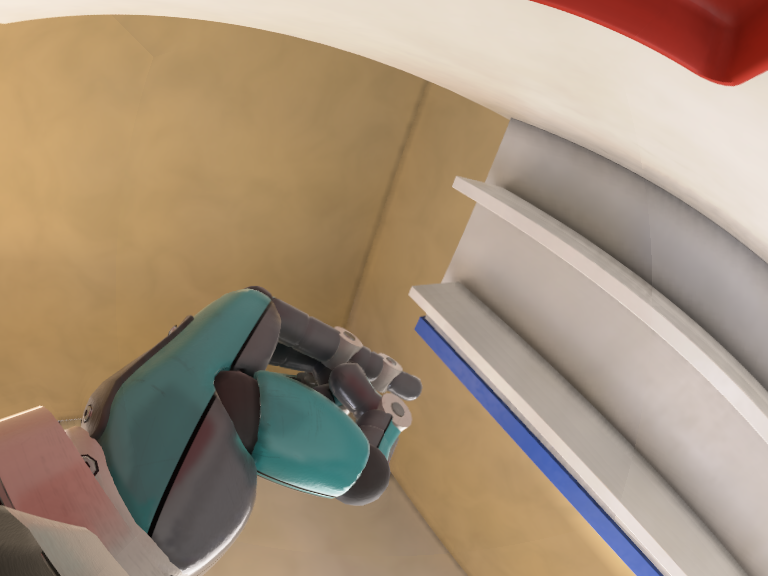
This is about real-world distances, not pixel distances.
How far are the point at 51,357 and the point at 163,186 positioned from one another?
59.88 inches

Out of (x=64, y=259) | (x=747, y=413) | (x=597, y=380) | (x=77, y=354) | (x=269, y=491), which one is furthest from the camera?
(x=269, y=491)

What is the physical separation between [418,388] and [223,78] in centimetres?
186.1

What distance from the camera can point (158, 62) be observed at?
1130 millimetres

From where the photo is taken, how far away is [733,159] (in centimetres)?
11.9

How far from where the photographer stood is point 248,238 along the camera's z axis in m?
2.019

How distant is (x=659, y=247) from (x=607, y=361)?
23.6 cm

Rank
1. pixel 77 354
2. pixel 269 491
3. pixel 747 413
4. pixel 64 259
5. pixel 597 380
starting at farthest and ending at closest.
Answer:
pixel 269 491 > pixel 77 354 > pixel 64 259 > pixel 597 380 > pixel 747 413

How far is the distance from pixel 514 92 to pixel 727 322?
1.648 ft

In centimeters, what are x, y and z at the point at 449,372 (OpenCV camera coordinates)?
(40.8, 52.7, 205.9)

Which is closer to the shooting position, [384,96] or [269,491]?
[384,96]

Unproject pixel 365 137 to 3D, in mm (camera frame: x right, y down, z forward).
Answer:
(-118, -961, 2036)

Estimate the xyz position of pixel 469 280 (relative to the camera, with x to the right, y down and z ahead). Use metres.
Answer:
(0.210, -0.018, 0.821)

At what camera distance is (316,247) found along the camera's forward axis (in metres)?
2.357

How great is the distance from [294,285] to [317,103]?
4.230 feet

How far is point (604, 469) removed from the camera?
431 millimetres

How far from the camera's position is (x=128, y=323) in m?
1.817

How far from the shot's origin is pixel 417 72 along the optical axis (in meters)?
0.505

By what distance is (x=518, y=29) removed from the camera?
0.140 metres

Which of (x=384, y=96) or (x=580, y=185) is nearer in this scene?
(x=580, y=185)

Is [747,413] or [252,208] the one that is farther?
[252,208]

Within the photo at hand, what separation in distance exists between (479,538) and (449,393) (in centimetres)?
111.9

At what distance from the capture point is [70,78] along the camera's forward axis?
892 mm
